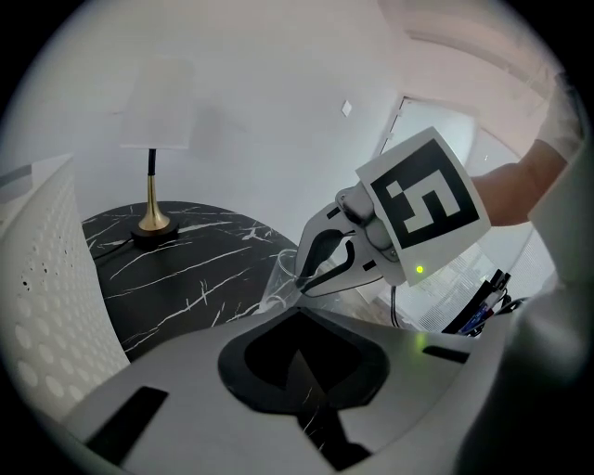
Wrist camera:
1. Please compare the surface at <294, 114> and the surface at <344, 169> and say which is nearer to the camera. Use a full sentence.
Of the surface at <294, 114> and the surface at <344, 169>, the lower depth value goes to the surface at <294, 114>.
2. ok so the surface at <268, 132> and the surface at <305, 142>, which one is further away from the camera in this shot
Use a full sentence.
Out of the surface at <268, 132> and the surface at <305, 142>, the one further from the camera is the surface at <305, 142>.
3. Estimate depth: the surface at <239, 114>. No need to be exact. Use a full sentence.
From the viewpoint of this photo, the surface at <239, 114> is 41 cm away.
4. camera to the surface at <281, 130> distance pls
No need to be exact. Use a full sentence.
The range from the camera to the surface at <281, 130> is 56 cm.
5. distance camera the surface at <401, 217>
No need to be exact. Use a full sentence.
In camera coordinates, the surface at <401, 217> has a depth of 8 cm.
